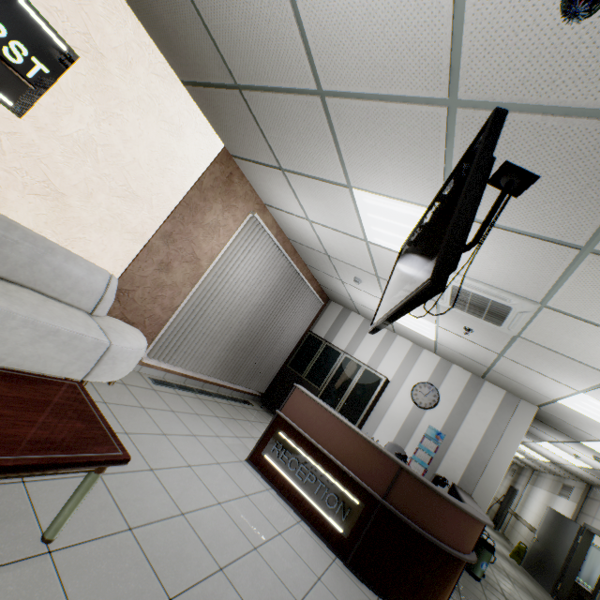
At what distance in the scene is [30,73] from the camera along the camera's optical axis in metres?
2.42

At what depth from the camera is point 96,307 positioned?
339cm

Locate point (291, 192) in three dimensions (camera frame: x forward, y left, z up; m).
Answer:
(4.07, 0.12, 1.46)

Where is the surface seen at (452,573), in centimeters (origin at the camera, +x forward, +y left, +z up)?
(325, -165, -296)

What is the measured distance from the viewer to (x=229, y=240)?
15.7 feet

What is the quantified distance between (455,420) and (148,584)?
6111mm

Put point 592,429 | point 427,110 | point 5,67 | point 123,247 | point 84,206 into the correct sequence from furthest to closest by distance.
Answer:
point 592,429 → point 123,247 → point 84,206 → point 5,67 → point 427,110

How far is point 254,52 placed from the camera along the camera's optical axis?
235cm

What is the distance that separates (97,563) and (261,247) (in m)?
4.31

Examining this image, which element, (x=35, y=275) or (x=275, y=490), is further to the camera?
(x=275, y=490)

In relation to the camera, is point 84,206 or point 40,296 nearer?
point 40,296

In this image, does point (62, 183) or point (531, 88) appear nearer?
point (531, 88)

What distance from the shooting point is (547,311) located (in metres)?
3.00

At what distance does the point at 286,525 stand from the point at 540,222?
3641 mm

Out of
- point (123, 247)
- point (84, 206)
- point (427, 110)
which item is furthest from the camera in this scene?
point (123, 247)

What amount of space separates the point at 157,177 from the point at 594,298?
4.52 m

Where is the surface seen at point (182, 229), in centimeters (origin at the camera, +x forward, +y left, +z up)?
(408, 160, 96)

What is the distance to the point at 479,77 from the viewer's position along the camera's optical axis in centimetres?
159

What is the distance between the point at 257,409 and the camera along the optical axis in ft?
22.6

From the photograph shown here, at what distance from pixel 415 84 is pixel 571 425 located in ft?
22.1

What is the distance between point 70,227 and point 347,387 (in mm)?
5660

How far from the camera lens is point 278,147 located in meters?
3.30

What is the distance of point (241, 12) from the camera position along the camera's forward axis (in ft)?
6.91
